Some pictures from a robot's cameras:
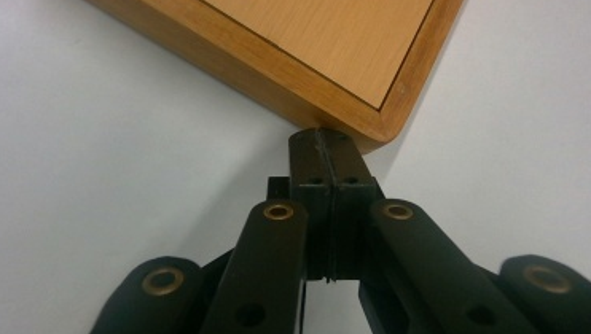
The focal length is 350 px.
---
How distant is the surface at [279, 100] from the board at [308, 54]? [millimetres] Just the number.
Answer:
16
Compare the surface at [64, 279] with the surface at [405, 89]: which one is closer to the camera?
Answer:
surface at [64, 279]
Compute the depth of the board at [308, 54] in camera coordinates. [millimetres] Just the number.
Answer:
103
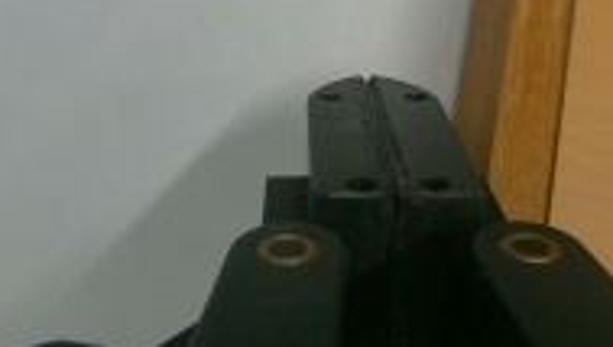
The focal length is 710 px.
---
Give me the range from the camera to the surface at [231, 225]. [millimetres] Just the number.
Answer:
128
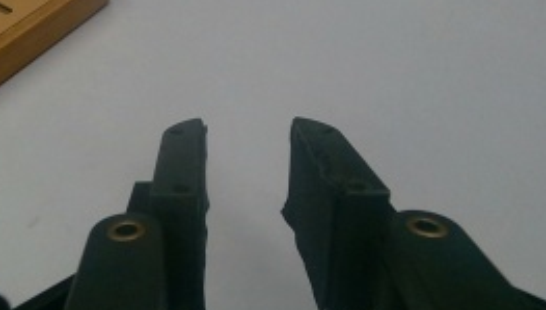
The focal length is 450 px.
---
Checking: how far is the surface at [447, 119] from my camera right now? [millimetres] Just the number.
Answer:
250
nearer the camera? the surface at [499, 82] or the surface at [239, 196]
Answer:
surface at [239, 196]
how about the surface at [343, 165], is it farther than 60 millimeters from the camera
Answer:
Yep
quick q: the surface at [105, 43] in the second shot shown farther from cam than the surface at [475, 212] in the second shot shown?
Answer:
Yep
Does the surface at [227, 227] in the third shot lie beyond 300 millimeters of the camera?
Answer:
Nope
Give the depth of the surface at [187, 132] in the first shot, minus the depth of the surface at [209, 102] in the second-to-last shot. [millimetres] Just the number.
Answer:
-27
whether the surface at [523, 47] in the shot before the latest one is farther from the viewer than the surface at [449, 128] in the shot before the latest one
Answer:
Yep
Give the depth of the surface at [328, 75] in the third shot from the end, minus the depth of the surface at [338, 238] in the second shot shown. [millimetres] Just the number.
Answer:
26
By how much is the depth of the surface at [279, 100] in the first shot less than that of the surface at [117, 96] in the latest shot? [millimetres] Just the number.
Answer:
120
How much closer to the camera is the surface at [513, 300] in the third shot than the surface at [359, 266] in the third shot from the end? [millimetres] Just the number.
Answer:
24
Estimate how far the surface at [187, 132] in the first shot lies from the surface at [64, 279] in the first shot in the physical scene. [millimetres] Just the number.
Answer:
51
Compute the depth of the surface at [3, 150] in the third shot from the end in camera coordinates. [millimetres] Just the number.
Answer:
92
